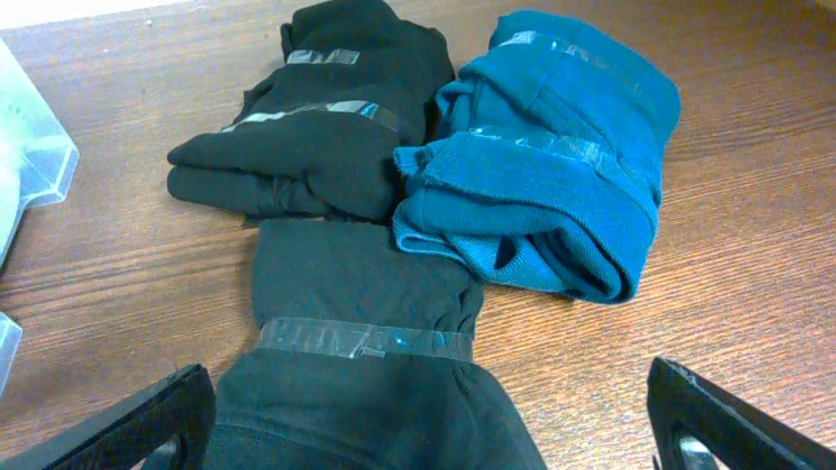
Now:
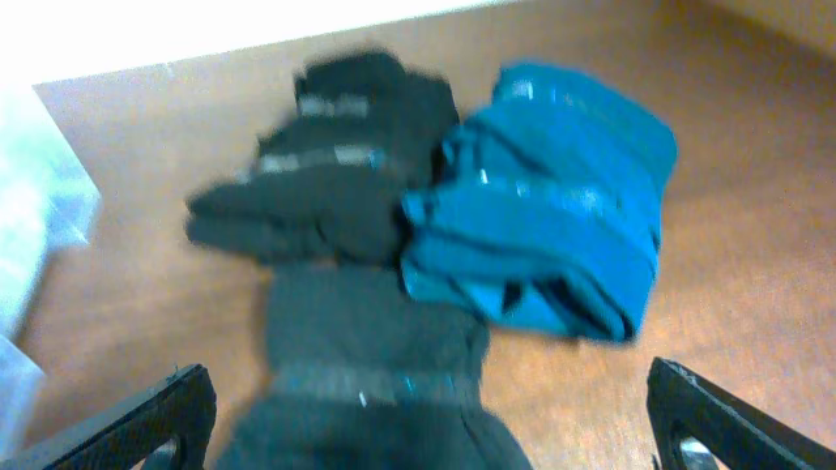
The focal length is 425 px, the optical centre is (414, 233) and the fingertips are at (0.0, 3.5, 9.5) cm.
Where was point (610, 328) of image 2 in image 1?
[607, 285]
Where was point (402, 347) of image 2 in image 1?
[392, 303]
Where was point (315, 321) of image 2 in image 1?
[303, 277]
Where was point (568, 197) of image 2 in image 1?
[567, 150]
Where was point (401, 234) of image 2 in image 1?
[393, 190]
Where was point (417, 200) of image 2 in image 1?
[410, 154]
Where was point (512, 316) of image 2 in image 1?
[506, 272]
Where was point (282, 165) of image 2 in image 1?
[268, 118]
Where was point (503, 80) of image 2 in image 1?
[500, 27]
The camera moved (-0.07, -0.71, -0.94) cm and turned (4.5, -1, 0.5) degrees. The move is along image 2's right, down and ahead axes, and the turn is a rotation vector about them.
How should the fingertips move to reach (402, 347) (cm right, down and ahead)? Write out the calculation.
Match in image 1: (392, 303)
Lens distortion: small
With the camera's turn undone = (392, 303) rotated by (-4.5, 1, -0.5) degrees = (400, 338)
Disparity in y = 338 − 347 = -9 px, too small to triangulate
Depth ≈ 21.1 cm
Right of the camera = (x − centre x) × depth / focal length = (402 − 414) × 21.1 / 425 = -0.6 cm
Down from the camera = (y − centre y) × depth / focal length = (347 − 233) × 21.1 / 425 = 5.7 cm
From the fingertips = (right, down, depth) − fingertips = (-0.6, 5.7, 21.1) − (0.0, 3.5, 9.5) = (-0.6, 2.2, 11.6) cm
Between the fingers? no
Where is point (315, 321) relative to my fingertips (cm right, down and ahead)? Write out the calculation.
Match in image 1: (303, 277)
Lens distortion: small
With the camera's turn undone = (303, 277) rotated by (-4.5, 1, -0.5) degrees = (310, 312)
Disparity in y = 312 − 321 = -9 px, too small to triangulate
Depth ≈ 22.0 cm
Right of the camera = (x − centre x) × depth / focal length = (315 − 414) × 22.0 / 425 = -5.1 cm
Down from the camera = (y − centre y) × depth / focal length = (321 − 233) × 22.0 / 425 = 4.6 cm
From the fingertips = (right, down, depth) − fingertips = (-5.1, 4.6, 22.0) − (0.0, 3.5, 9.5) = (-5.1, 1.1, 12.5) cm
Between the fingers? no
